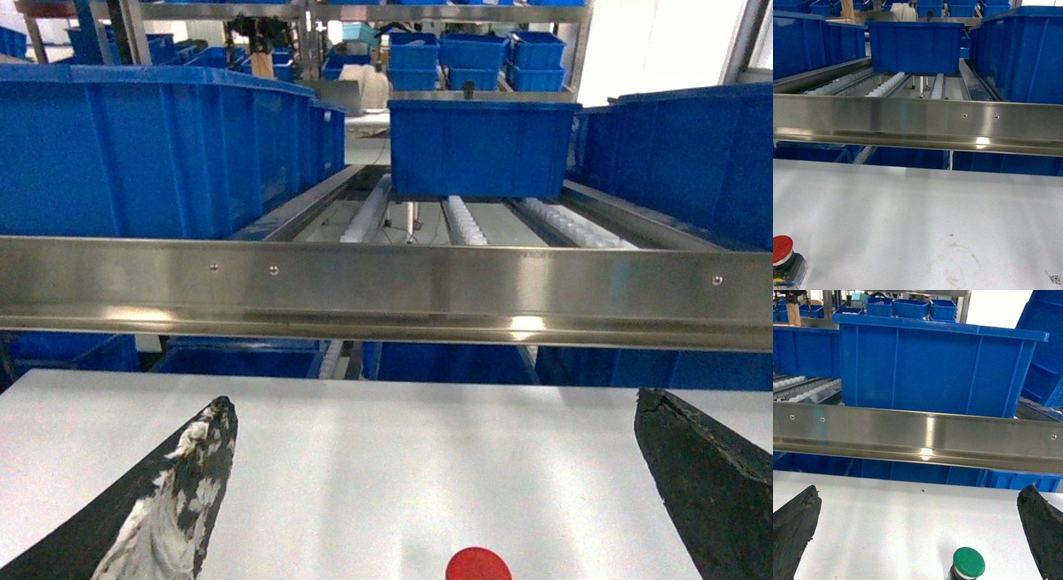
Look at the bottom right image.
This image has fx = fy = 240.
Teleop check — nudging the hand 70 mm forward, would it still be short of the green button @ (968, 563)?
Yes.

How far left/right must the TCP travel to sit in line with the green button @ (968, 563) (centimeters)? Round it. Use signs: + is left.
-7

